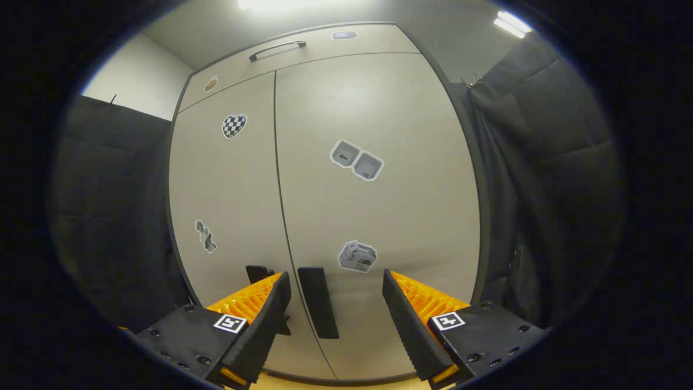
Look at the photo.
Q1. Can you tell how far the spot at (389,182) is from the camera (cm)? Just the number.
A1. 21.7

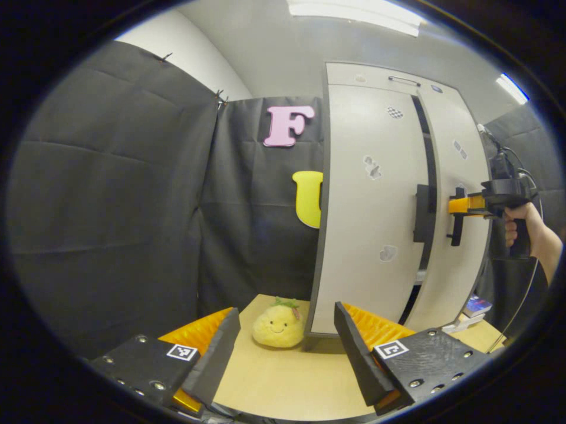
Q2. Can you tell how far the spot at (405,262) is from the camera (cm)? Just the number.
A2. 37.1

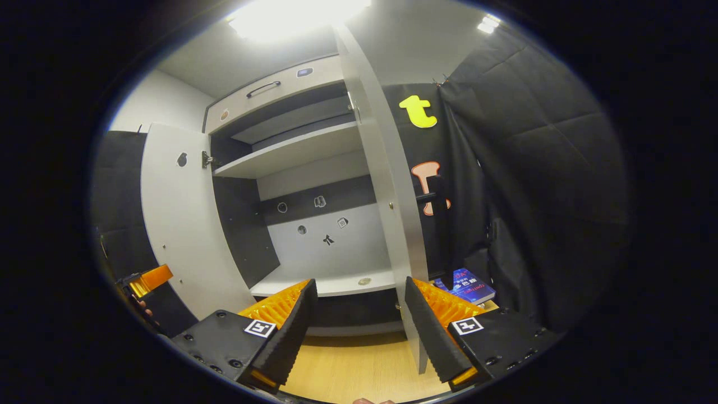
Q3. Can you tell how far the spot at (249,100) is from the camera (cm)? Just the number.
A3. 37.2

